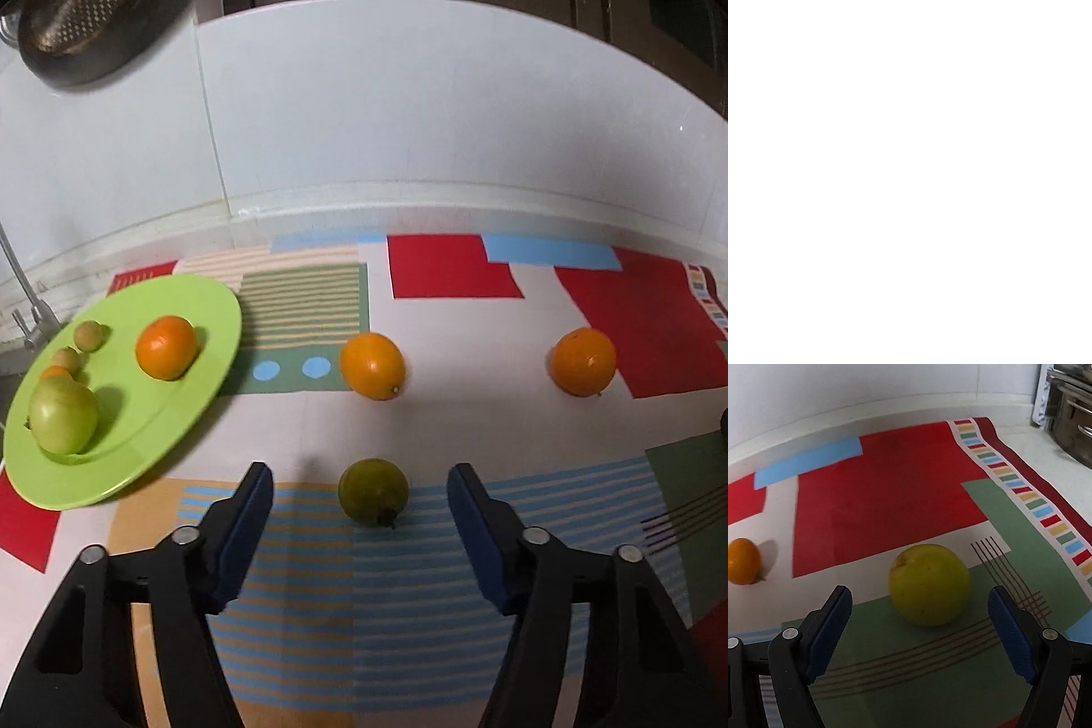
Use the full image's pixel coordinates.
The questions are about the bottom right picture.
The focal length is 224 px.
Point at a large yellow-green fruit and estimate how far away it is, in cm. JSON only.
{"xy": [929, 586], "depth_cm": 10.8}
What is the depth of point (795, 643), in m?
0.064
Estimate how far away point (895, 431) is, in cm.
28.6
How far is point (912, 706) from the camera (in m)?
0.097
